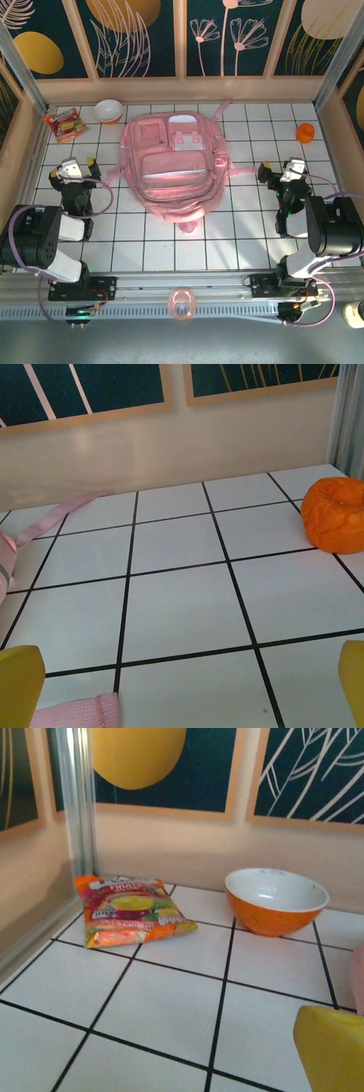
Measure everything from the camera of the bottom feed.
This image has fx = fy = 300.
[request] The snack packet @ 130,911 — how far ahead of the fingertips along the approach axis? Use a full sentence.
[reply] Moving straight along its axis, the tool tip reaches the level of the snack packet @ 130,911 after 25.1 cm.
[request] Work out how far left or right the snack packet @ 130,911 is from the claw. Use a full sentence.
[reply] The left/right displacement of the snack packet @ 130,911 relative to the tool tip is 1.4 cm left.
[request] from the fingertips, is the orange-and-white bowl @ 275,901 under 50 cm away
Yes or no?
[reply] Yes.
